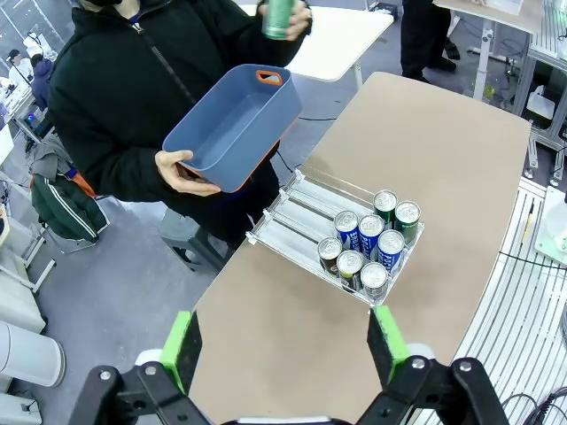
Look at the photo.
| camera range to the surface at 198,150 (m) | 0.71 |
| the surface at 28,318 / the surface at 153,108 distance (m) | 2.23 |
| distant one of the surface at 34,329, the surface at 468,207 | surface at 34,329 |
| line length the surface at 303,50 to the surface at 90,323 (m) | 2.19 |
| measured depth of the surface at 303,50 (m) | 1.25 |
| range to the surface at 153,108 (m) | 0.66 |
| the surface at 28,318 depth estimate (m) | 1.76 |
